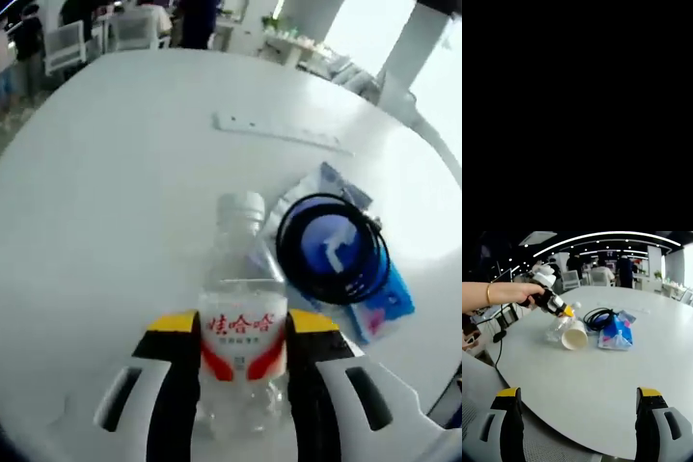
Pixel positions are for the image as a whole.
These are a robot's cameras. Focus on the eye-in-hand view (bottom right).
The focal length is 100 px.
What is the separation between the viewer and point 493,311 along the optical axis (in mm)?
475

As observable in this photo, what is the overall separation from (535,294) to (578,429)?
33.6 cm

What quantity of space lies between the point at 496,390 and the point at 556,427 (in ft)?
0.71

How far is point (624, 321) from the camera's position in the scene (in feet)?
1.09

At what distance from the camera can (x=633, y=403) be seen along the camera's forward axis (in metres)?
0.16

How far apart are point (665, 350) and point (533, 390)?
0.40 m

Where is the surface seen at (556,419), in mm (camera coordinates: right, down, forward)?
(-41, 145, 160)

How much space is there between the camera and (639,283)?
223.7cm

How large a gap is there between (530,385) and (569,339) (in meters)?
0.17

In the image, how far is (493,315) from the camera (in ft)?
1.38

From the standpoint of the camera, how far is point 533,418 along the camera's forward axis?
6.56 inches

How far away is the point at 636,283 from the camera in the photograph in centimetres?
230.2

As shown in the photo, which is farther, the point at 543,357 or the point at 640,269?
the point at 640,269

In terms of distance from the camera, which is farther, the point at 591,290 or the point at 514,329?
the point at 591,290

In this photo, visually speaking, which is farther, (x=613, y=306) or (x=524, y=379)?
(x=613, y=306)

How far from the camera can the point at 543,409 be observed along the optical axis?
7.02 inches

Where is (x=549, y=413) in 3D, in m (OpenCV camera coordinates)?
(-0.057, 0.138, 0.170)
